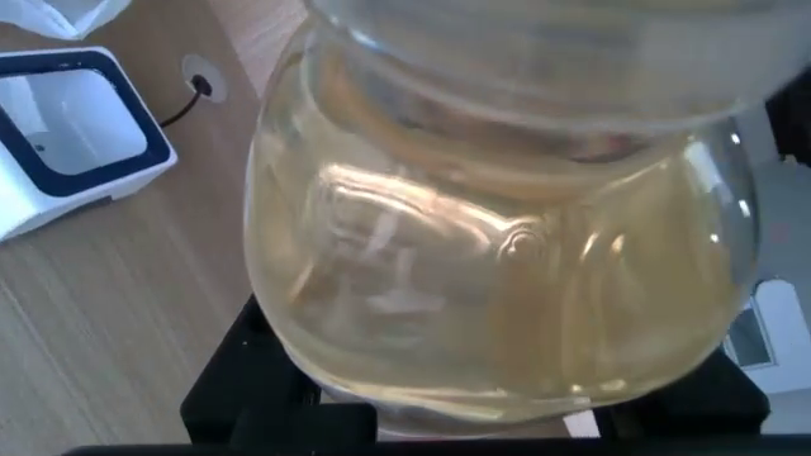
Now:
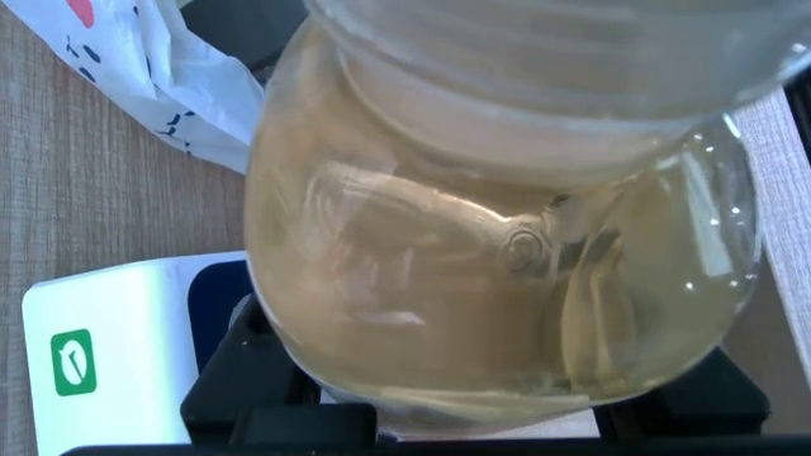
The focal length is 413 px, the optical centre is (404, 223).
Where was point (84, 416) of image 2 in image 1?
out of view
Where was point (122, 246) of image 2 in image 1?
out of view
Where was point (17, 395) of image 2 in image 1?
out of view
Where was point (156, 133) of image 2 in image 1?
out of view
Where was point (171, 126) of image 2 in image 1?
out of view
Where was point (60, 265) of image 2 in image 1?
out of view
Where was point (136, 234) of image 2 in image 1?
out of view
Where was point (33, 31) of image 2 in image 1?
out of view
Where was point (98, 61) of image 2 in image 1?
out of view
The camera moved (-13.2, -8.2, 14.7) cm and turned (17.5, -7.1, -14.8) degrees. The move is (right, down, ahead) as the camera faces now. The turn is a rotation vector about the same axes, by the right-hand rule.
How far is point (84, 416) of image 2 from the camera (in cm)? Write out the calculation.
Same point in image 1: out of view, so can't triangulate
Depth ≈ 10.6 cm
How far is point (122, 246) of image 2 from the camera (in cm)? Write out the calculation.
Same point in image 1: out of view, so can't triangulate
Depth ≈ 15.0 cm
